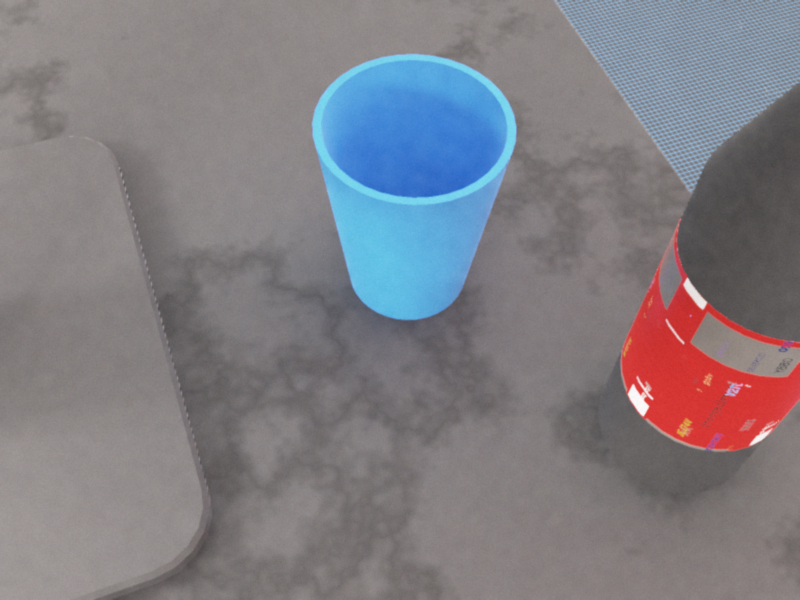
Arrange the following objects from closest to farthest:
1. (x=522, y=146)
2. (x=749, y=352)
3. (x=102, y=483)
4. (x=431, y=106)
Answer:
(x=749, y=352), (x=102, y=483), (x=431, y=106), (x=522, y=146)

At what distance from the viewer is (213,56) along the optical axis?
0.47 meters

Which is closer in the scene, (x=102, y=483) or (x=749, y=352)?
(x=749, y=352)

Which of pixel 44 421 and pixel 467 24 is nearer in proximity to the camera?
pixel 44 421

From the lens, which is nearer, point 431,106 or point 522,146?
point 431,106

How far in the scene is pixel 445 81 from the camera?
34.9cm

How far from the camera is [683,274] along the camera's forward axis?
0.873 ft

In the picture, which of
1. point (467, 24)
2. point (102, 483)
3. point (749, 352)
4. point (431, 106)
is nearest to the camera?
point (749, 352)

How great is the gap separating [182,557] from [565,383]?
6.45 inches

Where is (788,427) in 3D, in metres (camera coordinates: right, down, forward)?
(0.156, 0.051, 0.366)

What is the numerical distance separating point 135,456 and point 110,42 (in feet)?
0.79

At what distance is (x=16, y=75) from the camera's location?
1.522 feet

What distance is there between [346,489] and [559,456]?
0.276 ft

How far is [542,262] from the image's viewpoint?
1.336ft

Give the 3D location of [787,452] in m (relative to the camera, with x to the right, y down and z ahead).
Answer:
(0.153, 0.060, 0.360)

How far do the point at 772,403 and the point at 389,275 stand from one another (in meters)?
0.15

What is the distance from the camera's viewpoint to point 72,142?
42.7 cm

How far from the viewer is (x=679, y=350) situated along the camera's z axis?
283mm

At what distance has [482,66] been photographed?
1.556 feet

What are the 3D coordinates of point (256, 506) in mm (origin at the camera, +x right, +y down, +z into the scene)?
(-54, 78, 344)

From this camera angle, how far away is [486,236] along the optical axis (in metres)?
0.41

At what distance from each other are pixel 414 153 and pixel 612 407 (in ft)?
0.43
